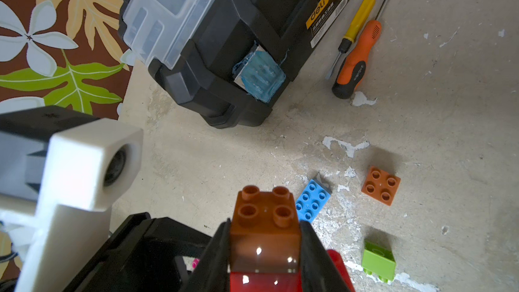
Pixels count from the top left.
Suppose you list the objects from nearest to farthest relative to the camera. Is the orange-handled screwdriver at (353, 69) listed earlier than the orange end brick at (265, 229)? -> no
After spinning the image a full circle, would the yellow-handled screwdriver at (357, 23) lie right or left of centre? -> right
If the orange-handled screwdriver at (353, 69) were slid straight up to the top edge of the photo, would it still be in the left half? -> no
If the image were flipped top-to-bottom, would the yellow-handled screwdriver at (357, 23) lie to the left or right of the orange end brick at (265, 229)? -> right
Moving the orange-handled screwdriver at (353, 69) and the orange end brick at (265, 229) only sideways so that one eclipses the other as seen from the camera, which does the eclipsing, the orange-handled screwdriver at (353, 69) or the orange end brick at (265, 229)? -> the orange end brick
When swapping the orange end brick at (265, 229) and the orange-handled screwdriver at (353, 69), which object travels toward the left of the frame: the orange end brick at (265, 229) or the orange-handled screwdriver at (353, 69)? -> the orange-handled screwdriver
